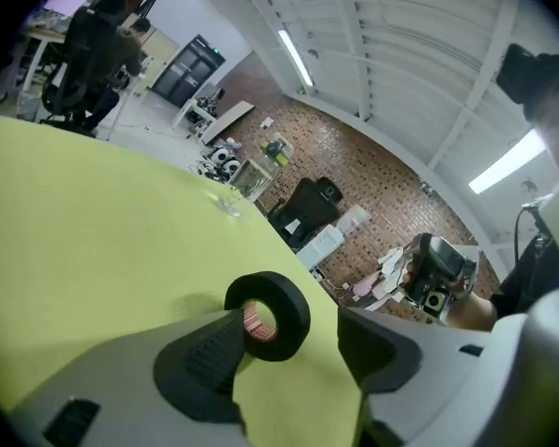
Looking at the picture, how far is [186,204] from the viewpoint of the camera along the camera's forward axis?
226 millimetres

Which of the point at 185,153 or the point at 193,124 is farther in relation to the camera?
the point at 193,124

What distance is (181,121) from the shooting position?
396.0 centimetres

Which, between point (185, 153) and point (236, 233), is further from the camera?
point (185, 153)

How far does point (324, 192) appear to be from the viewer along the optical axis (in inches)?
53.93

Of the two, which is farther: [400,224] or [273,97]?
[273,97]

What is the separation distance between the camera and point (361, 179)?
2.263 m

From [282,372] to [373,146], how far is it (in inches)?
121.78

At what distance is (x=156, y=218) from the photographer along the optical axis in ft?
0.533

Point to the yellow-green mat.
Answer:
[89,238]

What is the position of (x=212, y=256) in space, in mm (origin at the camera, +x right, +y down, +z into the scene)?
(-86, 42, 184)

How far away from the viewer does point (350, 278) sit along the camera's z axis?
6.900 ft

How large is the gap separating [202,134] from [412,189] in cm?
513.8

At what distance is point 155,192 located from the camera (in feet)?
0.627

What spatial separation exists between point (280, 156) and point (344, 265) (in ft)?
7.605

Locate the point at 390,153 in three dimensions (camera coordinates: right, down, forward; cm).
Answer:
(186.4, -124.0, 207.5)

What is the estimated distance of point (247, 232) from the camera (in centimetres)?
29.7

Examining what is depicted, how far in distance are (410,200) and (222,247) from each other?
2679 millimetres
